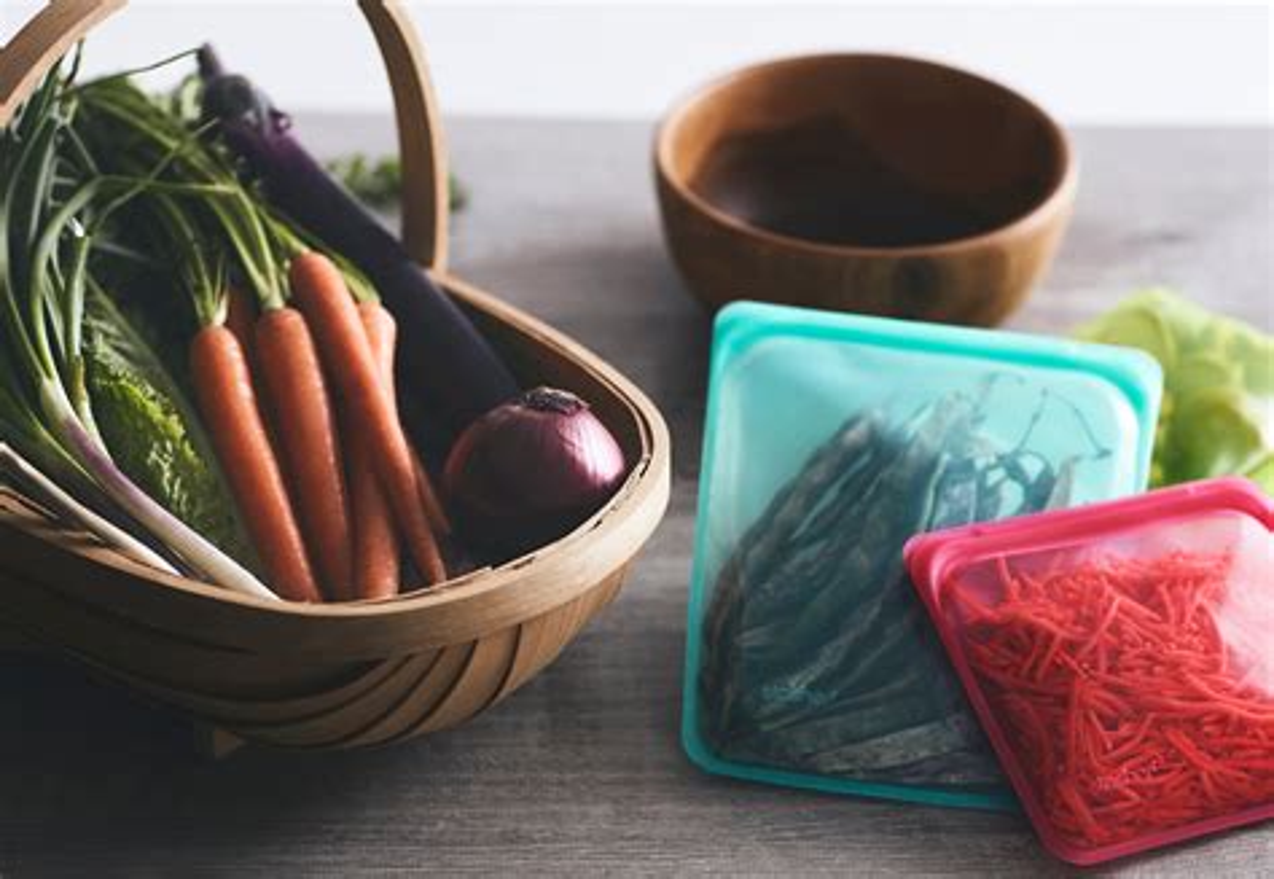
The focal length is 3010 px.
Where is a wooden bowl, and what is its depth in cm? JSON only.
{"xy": [861, 189], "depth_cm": 150.1}
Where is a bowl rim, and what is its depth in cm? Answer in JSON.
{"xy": [896, 251], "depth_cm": 135.0}
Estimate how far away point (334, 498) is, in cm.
123.5
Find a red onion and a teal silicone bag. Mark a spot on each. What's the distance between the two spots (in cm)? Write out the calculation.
Red onion: pixel (530, 471), depth ≈ 117.9 cm
Teal silicone bag: pixel (845, 530), depth ≈ 123.2 cm
Offset in the image plane ≈ 12.9 cm
Depth offset = 123.2 − 117.9 = 5.3 cm
Straight-line distance = √(offset in the image plane² + depth offset²) = √(12.9² + 5.3²) = 13.9 cm
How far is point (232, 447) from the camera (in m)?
1.23
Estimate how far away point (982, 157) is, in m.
1.48
